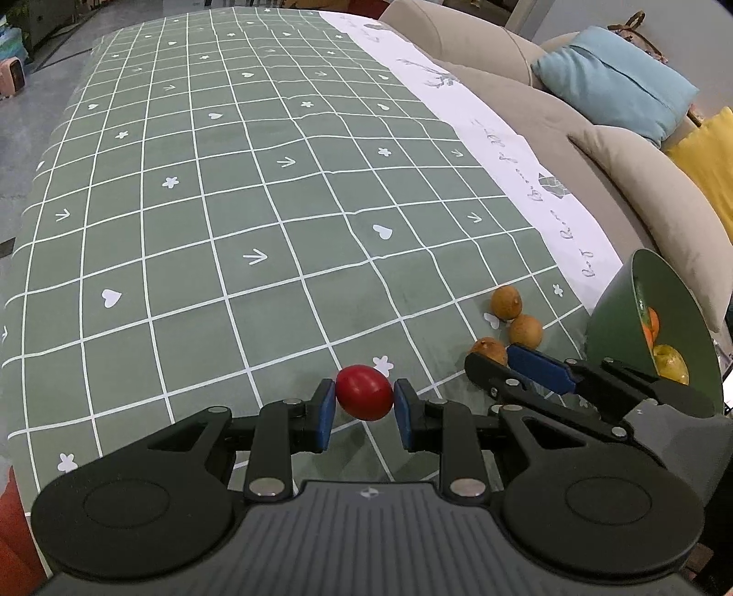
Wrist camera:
Q: Depth of pixel (x=150, y=295) from the viewer?
A) 370 millimetres B) 87 millimetres C) 179 millimetres
A: C
Q: Estimate the camera's range to pixel (x=532, y=396).
A) 266 millimetres B) 141 millimetres
A: B
Q: Guess how far pixel (x=547, y=152) is from the lens.
A) 119 millimetres B) 875 millimetres C) 232 millimetres D) 450 millimetres
A: D
Q: Do you think pixel (x=611, y=334) or the red fruit near (x=364, y=398) is closer to the camera?
A) the red fruit near (x=364, y=398) B) pixel (x=611, y=334)
A: A
